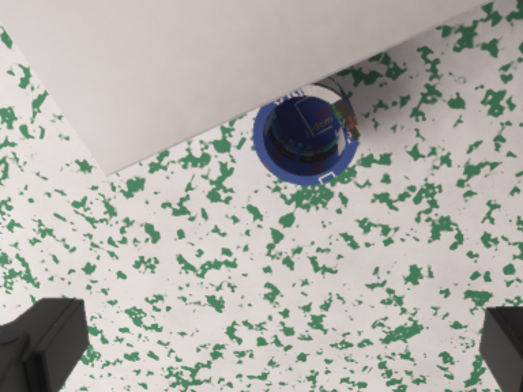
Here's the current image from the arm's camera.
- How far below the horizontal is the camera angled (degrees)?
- 63 degrees
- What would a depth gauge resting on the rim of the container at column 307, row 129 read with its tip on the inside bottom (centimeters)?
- 3 centimeters
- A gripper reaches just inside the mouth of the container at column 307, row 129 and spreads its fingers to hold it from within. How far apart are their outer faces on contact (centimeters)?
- 4 centimeters
